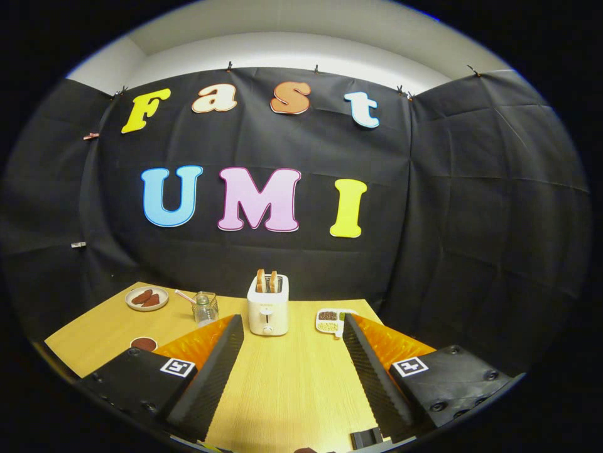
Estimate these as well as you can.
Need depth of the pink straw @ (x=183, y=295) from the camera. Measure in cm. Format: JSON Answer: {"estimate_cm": 56.8}
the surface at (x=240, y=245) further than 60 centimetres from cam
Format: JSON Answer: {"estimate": true}
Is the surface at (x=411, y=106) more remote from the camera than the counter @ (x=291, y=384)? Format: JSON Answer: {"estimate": true}
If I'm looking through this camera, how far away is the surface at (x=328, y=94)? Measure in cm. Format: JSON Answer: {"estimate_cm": 87.9}
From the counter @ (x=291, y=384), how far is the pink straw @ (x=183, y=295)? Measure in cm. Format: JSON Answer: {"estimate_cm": 46.4}
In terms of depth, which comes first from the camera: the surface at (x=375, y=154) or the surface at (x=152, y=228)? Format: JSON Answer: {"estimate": "surface at (x=152, y=228)"}
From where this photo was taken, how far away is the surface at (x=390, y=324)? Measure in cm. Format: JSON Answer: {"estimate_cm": 98.6}
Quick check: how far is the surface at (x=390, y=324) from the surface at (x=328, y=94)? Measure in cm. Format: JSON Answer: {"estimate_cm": 150.5}
